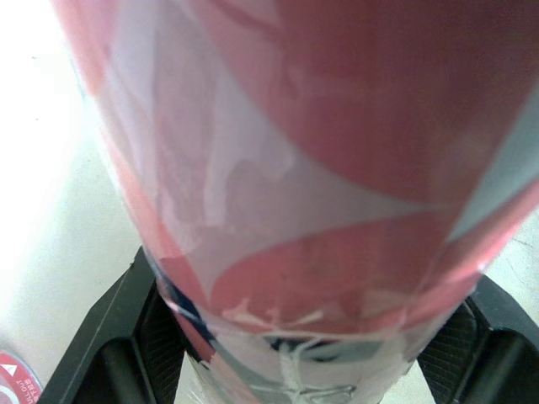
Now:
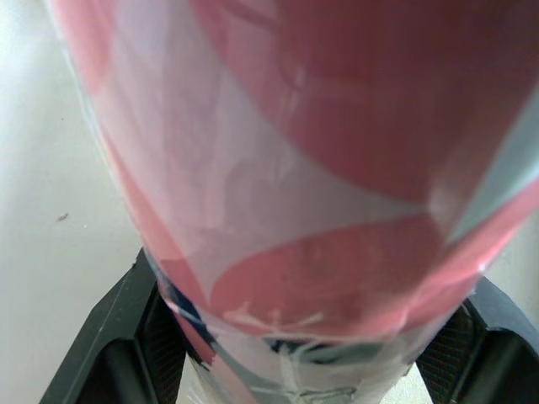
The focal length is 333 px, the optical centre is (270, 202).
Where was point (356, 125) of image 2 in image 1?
moved
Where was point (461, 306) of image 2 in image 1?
on the gripper
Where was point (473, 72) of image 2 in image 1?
on the gripper
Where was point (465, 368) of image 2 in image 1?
on the gripper
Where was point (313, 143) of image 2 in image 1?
moved
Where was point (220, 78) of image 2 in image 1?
moved
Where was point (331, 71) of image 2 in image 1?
moved
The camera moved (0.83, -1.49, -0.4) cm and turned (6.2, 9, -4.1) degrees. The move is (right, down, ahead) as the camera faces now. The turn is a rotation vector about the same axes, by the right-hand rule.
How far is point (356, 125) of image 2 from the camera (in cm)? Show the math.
In image 1: it moved, so can't triangulate
Depth by eye ≈ 4.6 cm
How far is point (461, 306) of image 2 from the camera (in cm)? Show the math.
In image 1: it moves with the camera, so can't triangulate
Depth by eye ≈ 6.3 cm
